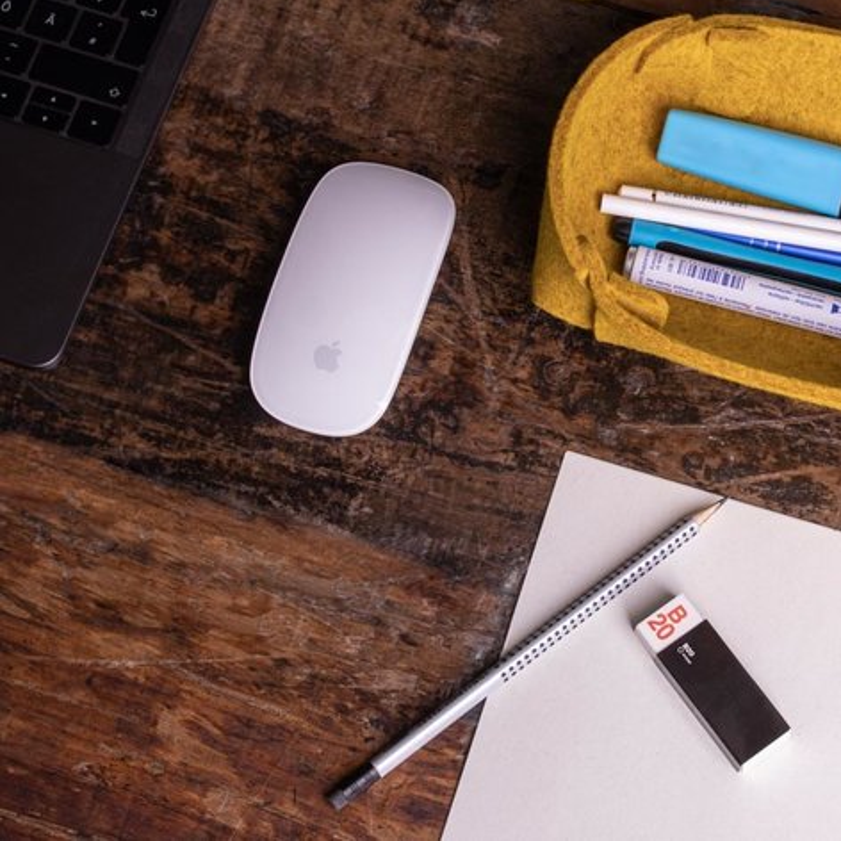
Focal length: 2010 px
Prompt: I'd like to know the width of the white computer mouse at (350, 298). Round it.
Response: I'd estimate 6 cm.

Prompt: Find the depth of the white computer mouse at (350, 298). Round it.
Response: That's 78 cm.

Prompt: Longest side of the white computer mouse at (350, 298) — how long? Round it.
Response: My estimate is 11 cm.

